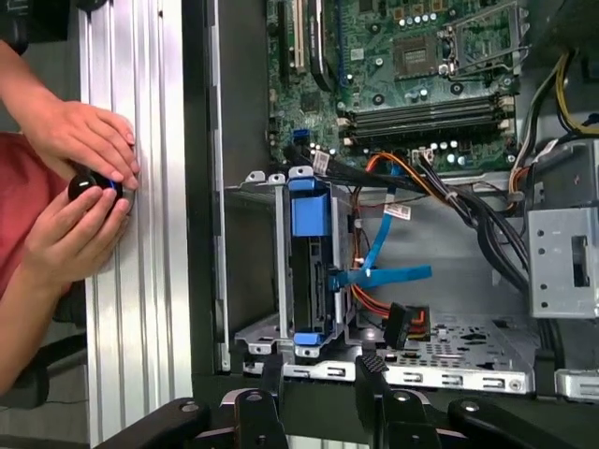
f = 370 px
The difference in camera distance, point (365, 28) minus the drive cage at (283, 253), is 0.12 m.
Checking point (591, 243) against the case at (197, 233), the farther from the camera turns out to be the case at (197, 233).
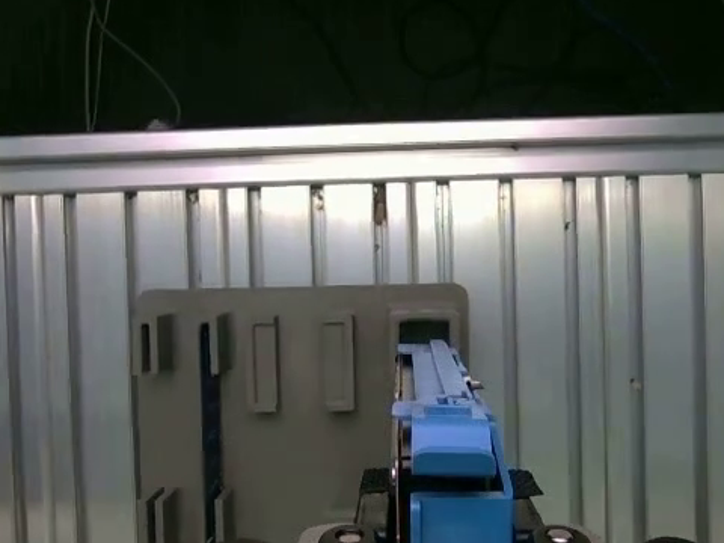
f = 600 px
The difference in camera distance, point (227, 469) minus point (408, 484), is 0.25 m.
Checking the disk at (447, 392) against the fixture at (300, 392), the farther from the camera turns out to be the fixture.
